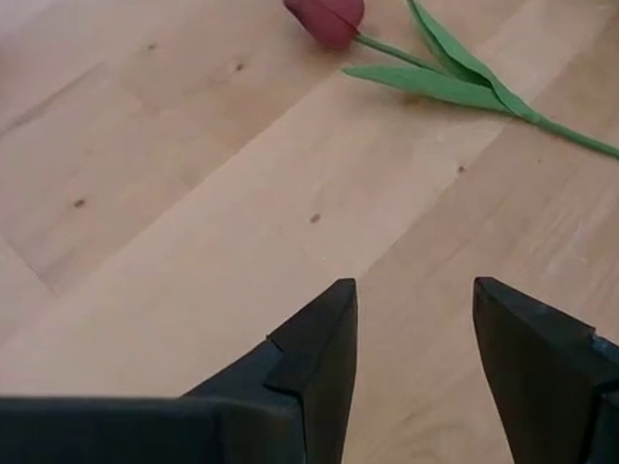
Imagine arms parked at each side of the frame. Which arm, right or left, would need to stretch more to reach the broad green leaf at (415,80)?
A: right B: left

B

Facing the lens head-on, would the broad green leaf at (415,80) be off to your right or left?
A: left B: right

A

